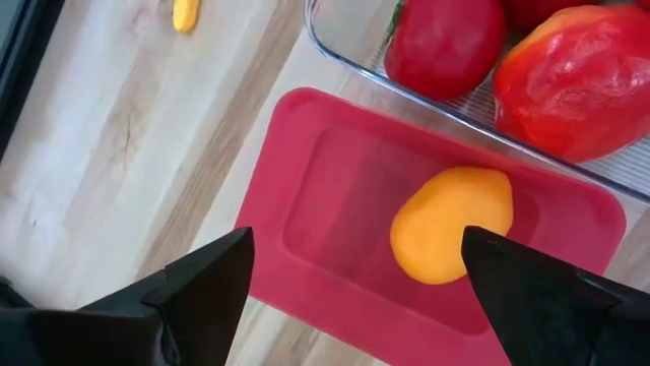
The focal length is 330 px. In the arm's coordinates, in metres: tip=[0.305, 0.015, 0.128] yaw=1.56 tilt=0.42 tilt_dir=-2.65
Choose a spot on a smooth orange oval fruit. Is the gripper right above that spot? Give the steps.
Smooth orange oval fruit: at (453, 224)
Spot straight below the gripper: (381, 215)
Offset right in the image ≈ 0.042 m
Offset up in the image ≈ -0.001 m
Image right, in the arm's axes = (cos(yaw), sin(yaw)) = (cos(1.56), sin(1.56)) = (0.011, 1.000)
Image up, in the arm's axes = (-sin(yaw), cos(yaw)) = (-1.000, 0.011)
Move = offset right × image right + offset up × image up = 0.042 × (0.011, 1.000) + (-0.001) × (-1.000, 0.011) = (0.001, 0.042) m
Target = tip + move = (0.305, 0.015) + (0.001, 0.042) = (0.306, 0.057) m
Distance to move = √(0.001² + 0.042²) = 0.042 m
Lined up (within 0.02 m)? 0.042 ≥ 0.02, so no
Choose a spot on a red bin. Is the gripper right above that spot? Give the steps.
Red bin: at (304, 203)
Spot straight below the gripper: (381, 215)
Offset right in the image ≈ -0.060 m
Offset up in the image ≈ 0.008 m
Image right, in the arm's axes = (cos(yaw), sin(yaw)) = (cos(1.56), sin(1.56)) = (0.011, 1.000)
Image up, in the arm's axes = (-sin(yaw), cos(yaw)) = (-1.000, 0.011)
Move = offset right × image right + offset up × image up = -0.060 × (0.011, 1.000) + 0.008 × (-1.000, 0.011) = (-0.009, -0.060) m
Target = tip + move = (0.305, 0.015) + (-0.009, -0.060) = (0.296, -0.045) m
Distance to move = √((-0.009)² + (-0.060)²) = 0.061 m
Lined up (within 0.02 m)? 0.061 ≥ 0.02, so no
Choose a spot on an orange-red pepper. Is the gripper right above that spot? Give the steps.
Orange-red pepper: at (583, 75)
Spot straight below the gripper: (381, 215)
Offset right in the image ≈ 0.094 m
Offset up in the image ≈ 0.069 m
Image right, in the arm's axes = (cos(yaw), sin(yaw)) = (cos(1.56), sin(1.56)) = (0.011, 1.000)
Image up, in the arm's axes = (-sin(yaw), cos(yaw)) = (-1.000, 0.011)
Move = offset right × image right + offset up × image up = 0.094 × (0.011, 1.000) + 0.069 × (-1.000, 0.011) = (-0.068, 0.095) m
Target = tip + move = (0.305, 0.015) + (-0.068, 0.095) = (0.237, 0.110) m
Distance to move = √((-0.068)² + 0.095²) = 0.117 m
Lined up (within 0.02 m)? 0.117 ≥ 0.02, so no
